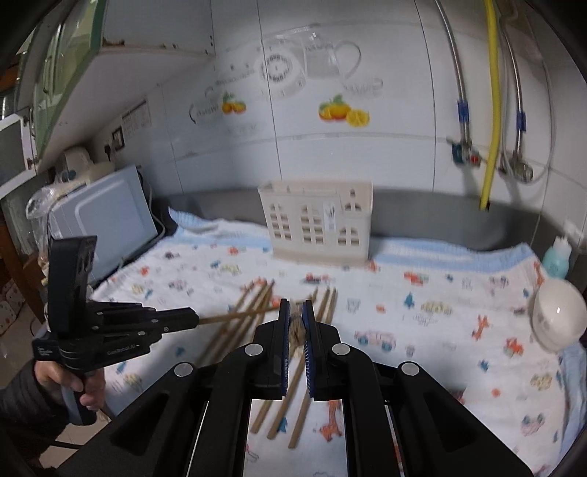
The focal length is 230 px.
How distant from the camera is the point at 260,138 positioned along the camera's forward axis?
45.4 centimetres

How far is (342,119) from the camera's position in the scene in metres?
0.379

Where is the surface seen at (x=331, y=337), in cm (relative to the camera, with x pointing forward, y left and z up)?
(9.4, -1.7, -3.9)

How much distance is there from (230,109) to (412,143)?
399 mm

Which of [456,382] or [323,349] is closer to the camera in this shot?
[323,349]

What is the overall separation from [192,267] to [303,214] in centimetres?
27.1

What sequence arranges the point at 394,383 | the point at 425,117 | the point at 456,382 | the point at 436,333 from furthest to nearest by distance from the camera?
1. the point at 425,117
2. the point at 436,333
3. the point at 456,382
4. the point at 394,383

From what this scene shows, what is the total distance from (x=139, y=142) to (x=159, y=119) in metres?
0.141

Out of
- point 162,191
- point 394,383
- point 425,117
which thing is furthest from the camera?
point 162,191

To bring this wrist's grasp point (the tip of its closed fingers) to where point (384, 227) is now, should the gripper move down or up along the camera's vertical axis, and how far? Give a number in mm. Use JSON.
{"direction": "up", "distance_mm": 83}

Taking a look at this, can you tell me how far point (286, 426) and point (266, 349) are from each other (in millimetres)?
177

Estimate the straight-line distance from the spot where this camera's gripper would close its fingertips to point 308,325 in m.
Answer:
0.027

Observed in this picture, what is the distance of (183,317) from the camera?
0.204 metres

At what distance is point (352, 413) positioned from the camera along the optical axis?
0.050 metres

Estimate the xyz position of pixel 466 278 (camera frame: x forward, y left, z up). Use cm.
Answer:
(31.6, -31.1, -5.1)

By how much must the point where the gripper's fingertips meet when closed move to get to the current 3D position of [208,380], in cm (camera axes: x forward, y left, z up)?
(-6.3, 3.1, -1.0)

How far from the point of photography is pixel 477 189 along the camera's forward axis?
341 mm

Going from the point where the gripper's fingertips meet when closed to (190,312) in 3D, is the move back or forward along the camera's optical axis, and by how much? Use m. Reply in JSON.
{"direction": "forward", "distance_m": 0.086}

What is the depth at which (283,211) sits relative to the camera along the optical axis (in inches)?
15.17

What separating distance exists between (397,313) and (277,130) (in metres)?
0.415

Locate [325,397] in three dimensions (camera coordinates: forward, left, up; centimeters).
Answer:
(6.7, -1.2, -5.2)

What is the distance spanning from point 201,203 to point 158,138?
0.264 m

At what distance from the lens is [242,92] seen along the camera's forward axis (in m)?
0.402

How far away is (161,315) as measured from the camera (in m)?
0.199

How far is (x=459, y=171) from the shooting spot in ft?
1.120

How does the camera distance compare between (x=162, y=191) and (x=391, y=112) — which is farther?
(x=162, y=191)

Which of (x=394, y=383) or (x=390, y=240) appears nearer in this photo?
(x=394, y=383)
